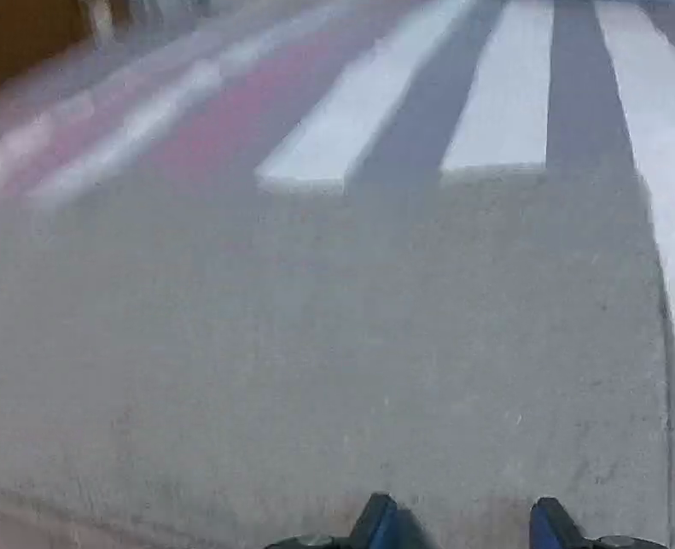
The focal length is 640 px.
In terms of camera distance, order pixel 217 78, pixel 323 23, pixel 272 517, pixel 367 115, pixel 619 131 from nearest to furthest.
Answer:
pixel 272 517 → pixel 619 131 → pixel 367 115 → pixel 217 78 → pixel 323 23

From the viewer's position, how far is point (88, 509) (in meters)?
0.151

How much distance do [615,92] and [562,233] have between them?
0.188 metres

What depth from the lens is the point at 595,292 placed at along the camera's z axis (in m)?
0.198

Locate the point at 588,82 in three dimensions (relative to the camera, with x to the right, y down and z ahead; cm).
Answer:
(16.1, -13.3, 39.0)

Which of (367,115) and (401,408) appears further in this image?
(367,115)

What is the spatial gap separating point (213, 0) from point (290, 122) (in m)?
1.518

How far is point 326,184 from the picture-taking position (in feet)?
1.027

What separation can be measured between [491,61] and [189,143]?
232mm

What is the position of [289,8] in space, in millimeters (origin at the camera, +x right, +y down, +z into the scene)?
(-93, -433, 979)

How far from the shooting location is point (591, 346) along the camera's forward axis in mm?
176

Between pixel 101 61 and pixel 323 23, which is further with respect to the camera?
pixel 101 61

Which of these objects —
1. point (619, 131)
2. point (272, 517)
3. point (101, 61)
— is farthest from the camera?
point (101, 61)

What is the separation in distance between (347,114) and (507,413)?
289mm

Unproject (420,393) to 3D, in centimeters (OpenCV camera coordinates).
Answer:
(2.2, 3.1, 16.4)

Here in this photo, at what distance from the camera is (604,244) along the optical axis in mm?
225

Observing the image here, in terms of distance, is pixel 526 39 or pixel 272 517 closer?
pixel 272 517

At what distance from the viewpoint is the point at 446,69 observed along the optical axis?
0.460m

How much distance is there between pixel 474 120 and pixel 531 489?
26.6 centimetres

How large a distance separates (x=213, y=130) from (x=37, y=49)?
71.52 inches

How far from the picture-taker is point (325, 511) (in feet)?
0.456

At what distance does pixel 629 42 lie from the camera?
1.551 ft

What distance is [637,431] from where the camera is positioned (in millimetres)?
147
